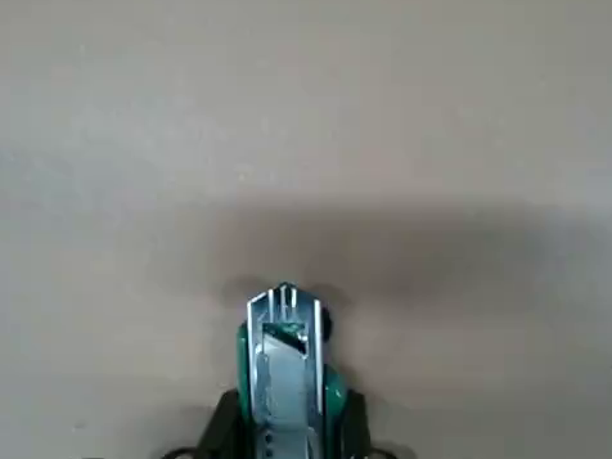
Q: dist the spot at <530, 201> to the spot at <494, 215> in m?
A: The real-world distance between the spot at <530, 201> and the spot at <494, 215> is approximately 0.012 m.
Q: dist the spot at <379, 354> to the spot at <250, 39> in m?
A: The real-world distance between the spot at <379, 354> and the spot at <250, 39> is approximately 0.106 m.
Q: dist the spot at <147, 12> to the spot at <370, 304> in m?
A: The real-world distance between the spot at <147, 12> and the spot at <370, 304> is approximately 0.113 m.
